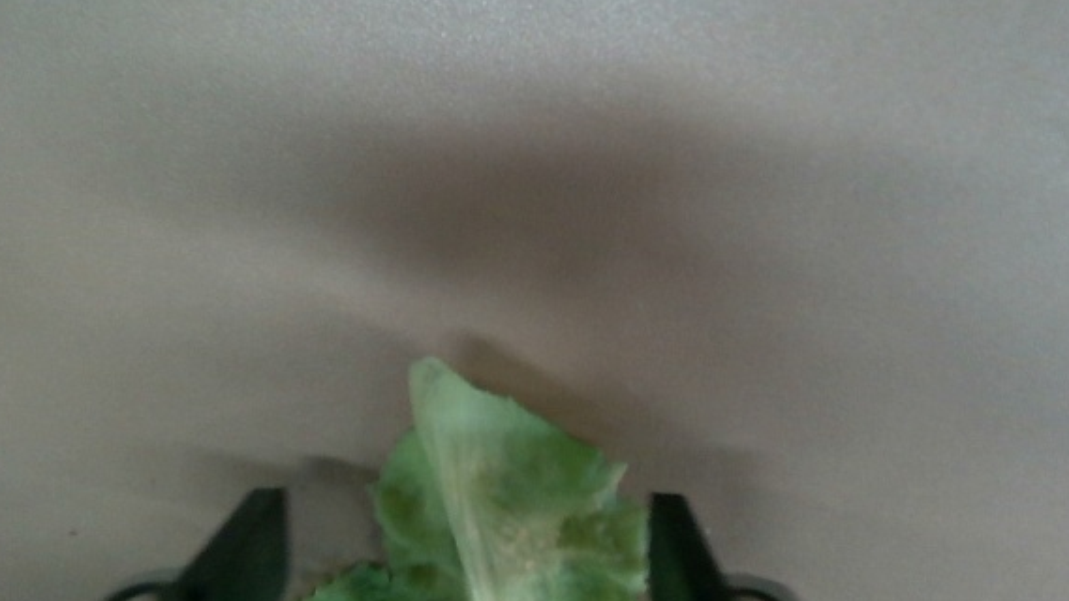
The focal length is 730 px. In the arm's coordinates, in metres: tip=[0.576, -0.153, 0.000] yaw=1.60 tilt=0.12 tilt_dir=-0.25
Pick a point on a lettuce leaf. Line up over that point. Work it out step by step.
Lettuce leaf: at (502, 600)
Where the gripper would land: (473, 519)
Offset right in the picture ≈ 0.008 m
Offset up in the picture ≈ -0.005 m
Picture right, in the arm's axes = (cos(yaw), sin(yaw)) = (cos(1.60), sin(1.60)) = (-0.029, 1.000)
Picture up, in the arm's axes = (-sin(yaw), cos(yaw)) = (-1.000, -0.029)
Move = offset right · picture right + offset up · picture up = 0.008 · (-0.029, 1.000) + (-0.005) · (-1.000, -0.029) = (0.005, 0.008) m
New position = tip + move = (0.576, -0.153) + (0.005, 0.008) = (0.581, -0.145) m
Length of the move = √(0.005² + 0.008²) = 0.009 m
Lined up before moving (within 0.02 m)? 0.009 < 0.02, so yes
